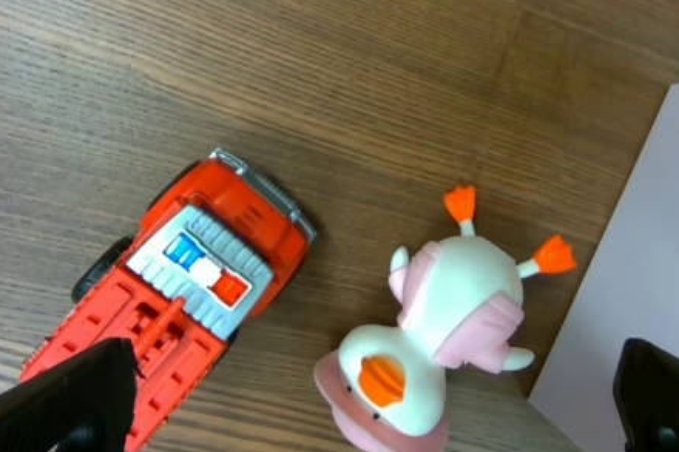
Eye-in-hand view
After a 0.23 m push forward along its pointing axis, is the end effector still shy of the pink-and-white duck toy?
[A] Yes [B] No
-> B
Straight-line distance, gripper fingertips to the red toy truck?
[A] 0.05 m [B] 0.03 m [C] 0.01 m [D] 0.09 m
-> D
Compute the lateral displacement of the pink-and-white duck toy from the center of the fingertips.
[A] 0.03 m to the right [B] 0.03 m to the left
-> A
